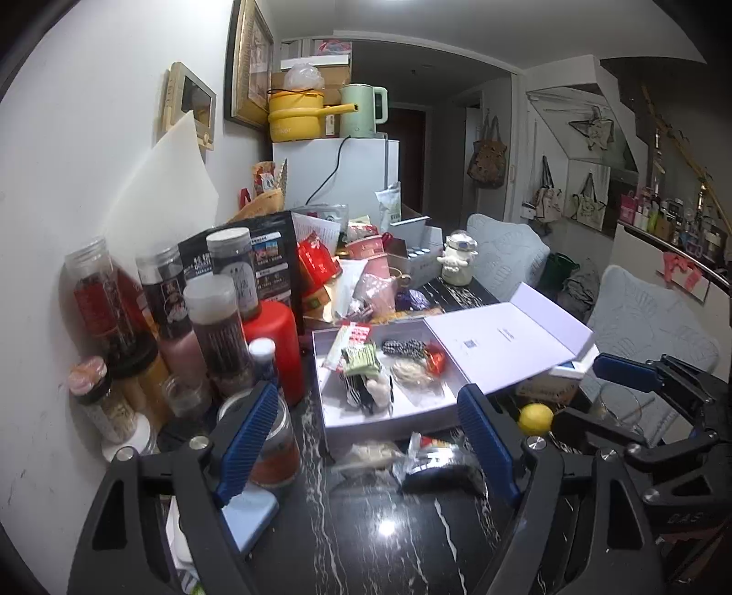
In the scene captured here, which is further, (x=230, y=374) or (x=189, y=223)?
(x=189, y=223)

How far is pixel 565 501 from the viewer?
0.798ft

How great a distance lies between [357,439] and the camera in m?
0.35

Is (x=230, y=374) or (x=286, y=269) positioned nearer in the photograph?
(x=230, y=374)

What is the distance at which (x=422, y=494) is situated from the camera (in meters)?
0.29

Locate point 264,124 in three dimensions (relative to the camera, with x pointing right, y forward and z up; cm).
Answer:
(-40.2, 89.6, 74.3)

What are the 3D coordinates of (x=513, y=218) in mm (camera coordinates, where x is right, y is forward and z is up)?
(1147, 1873, 703)

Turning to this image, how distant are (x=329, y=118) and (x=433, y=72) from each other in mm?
1656

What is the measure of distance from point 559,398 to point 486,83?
8.784 ft

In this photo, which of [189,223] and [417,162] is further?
[417,162]

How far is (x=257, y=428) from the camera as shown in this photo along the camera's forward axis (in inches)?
3.60

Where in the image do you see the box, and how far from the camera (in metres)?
(366,424), 0.340 metres

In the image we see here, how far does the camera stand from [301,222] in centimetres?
66.3

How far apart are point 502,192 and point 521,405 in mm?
2103

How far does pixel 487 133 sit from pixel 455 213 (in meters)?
1.28

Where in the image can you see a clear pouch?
(366, 456)

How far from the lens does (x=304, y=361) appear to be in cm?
52.9

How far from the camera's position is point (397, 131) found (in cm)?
336.6

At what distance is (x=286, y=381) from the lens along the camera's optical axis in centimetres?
39.6
